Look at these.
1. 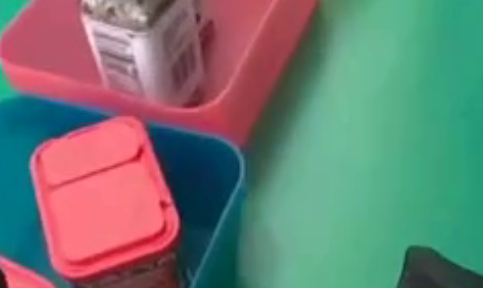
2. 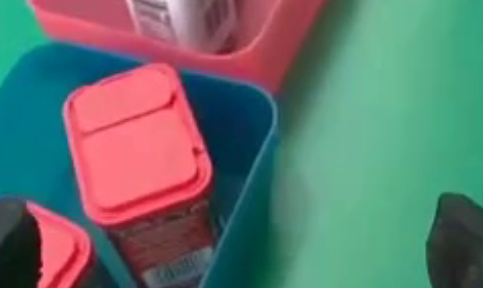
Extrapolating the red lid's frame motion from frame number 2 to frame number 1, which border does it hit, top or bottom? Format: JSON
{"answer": "bottom"}
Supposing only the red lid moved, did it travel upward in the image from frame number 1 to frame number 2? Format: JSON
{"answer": "yes"}
